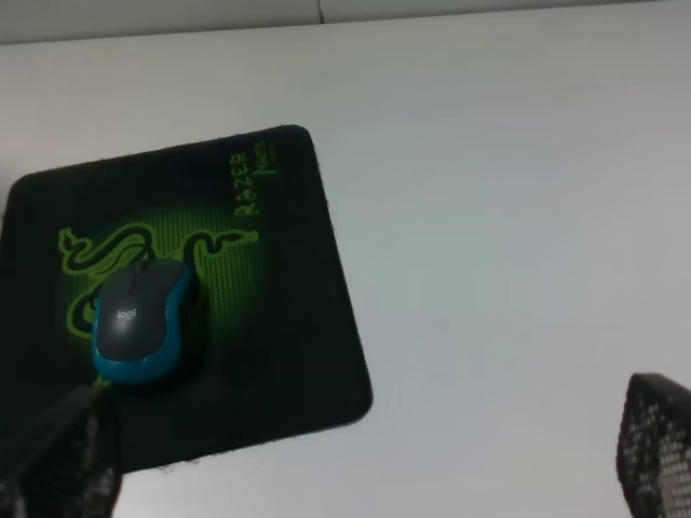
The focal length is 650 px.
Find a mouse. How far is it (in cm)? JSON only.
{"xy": [140, 301], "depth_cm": 40.2}
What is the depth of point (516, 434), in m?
0.37
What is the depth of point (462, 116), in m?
0.53
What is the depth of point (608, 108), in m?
0.52
